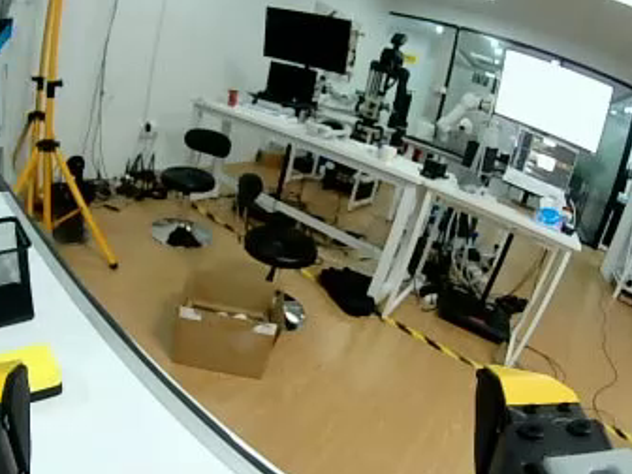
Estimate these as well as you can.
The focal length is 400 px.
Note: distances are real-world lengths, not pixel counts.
<question>What's the spatial distance between the spot at pixel (484, 102) and the spot at pixel (277, 15)? Use a full sentence.</question>
<answer>As the crow flies, the spot at pixel (484, 102) to the spot at pixel (277, 15) is 5.2ft.</answer>
<question>Tell me how far into the scene the spot at pixel (221, 249) sits, measured from the camera. Use a full sentence.</question>
<answer>Measured from the camera, the spot at pixel (221, 249) is 7.4ft away.</answer>
<question>I'd like the distance from the camera to the spot at pixel (277, 15). Use a full sentence.</question>
<answer>The spot at pixel (277, 15) appears at a camera distance of 7.5ft.</answer>
<question>Of the spot at pixel (446, 307) and the spot at pixel (379, 23), which lies nearer to the camera? Use a full sentence.</question>
<answer>The nearer to the camera, of the spot at pixel (446, 307) and the spot at pixel (379, 23), is the spot at pixel (446, 307).</answer>
<question>is the spot at pixel (360, 87) nearer to camera compared to the spot at pixel (305, 230)
Reply YES or NO.</question>
<answer>NO</answer>
<question>Say the depth of the spot at pixel (484, 102). Use a full sentence.</question>
<answer>The spot at pixel (484, 102) is at a depth of 8.4ft.</answer>
